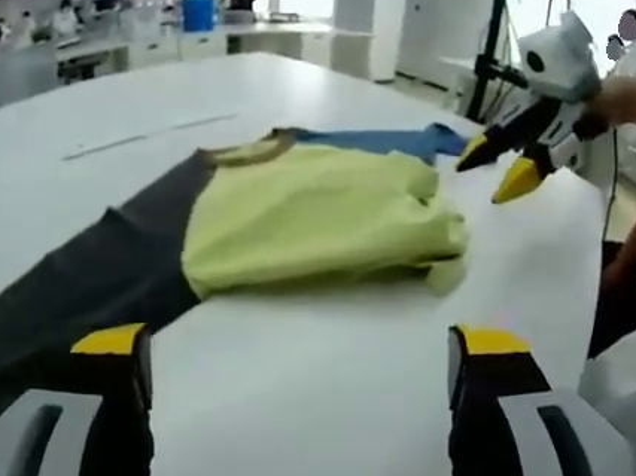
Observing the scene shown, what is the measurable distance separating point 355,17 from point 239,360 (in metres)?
4.75

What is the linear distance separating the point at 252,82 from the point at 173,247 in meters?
0.56

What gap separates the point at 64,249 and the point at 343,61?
4.58 meters

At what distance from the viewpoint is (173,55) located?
1832mm

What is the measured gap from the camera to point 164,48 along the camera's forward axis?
5.764 ft

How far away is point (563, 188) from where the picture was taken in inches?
16.19

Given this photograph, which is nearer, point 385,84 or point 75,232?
point 75,232

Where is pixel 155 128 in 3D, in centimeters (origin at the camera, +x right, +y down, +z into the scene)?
(-24.4, -15.9, 41.0)

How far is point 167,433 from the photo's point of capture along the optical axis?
0.427 ft

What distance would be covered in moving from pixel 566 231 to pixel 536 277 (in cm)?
13.4

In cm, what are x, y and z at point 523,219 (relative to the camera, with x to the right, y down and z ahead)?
(24.8, -1.4, 32.4)

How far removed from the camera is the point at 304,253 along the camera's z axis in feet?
0.71

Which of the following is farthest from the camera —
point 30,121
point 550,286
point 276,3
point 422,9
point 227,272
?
point 276,3

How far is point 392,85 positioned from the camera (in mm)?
4117

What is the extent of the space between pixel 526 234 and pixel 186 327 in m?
0.34

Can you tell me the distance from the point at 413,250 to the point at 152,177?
27.4 cm

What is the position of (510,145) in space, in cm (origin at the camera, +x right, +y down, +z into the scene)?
(20.3, -8.9, 27.6)

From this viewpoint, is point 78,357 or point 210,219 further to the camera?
point 210,219

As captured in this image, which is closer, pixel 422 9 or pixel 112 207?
pixel 112 207

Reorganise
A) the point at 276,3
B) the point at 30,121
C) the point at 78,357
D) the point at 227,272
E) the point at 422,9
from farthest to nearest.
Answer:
the point at 276,3 → the point at 422,9 → the point at 30,121 → the point at 227,272 → the point at 78,357

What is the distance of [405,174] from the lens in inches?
10.76

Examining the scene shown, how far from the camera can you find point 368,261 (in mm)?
214

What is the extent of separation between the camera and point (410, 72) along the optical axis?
4.54m
